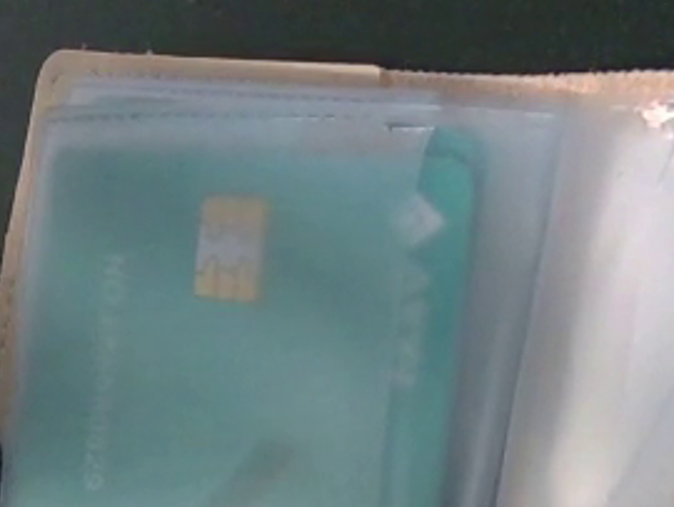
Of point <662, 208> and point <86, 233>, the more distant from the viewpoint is point <86, 233>.
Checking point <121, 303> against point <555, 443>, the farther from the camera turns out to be point <121, 303>.
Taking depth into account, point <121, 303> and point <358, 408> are 3.2cm apart.
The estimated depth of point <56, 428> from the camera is 11.4cm.
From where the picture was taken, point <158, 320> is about 10.8cm away.
